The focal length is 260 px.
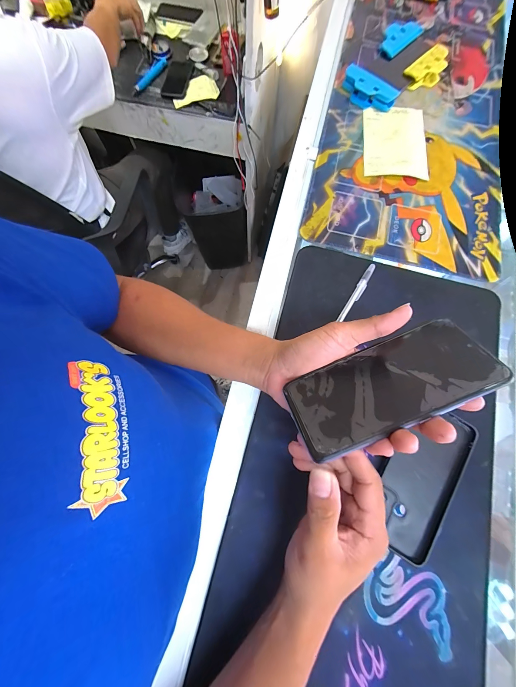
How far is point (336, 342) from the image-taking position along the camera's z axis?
0.783ft

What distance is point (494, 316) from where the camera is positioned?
1.185ft

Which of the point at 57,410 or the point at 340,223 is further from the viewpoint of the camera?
the point at 340,223

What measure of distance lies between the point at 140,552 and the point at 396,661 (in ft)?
1.01

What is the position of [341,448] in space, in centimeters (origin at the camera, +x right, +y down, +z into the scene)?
(6.4, 8.1, 20.0)

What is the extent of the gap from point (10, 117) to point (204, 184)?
2.742 feet

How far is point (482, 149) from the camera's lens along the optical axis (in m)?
0.43

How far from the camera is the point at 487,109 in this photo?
45.0 cm

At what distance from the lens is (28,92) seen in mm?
519

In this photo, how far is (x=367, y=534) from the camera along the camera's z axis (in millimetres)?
199

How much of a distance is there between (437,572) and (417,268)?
14.78 inches

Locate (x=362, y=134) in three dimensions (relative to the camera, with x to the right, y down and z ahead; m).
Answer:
(0.174, -0.347, 0.433)

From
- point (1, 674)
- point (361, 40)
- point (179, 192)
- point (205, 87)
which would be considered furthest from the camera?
point (179, 192)

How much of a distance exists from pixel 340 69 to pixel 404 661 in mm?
848

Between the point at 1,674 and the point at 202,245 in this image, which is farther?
the point at 202,245

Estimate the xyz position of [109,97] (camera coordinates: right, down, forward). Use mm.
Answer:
(-385, -639, 676)

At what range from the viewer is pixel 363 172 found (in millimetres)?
414

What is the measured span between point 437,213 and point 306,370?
0.36m

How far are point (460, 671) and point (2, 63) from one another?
1.10 meters

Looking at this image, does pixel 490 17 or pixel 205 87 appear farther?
pixel 205 87

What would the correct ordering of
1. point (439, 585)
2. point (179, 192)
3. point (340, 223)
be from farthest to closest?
1. point (179, 192)
2. point (340, 223)
3. point (439, 585)

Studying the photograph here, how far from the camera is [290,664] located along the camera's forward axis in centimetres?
19.9

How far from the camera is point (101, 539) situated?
14.5cm
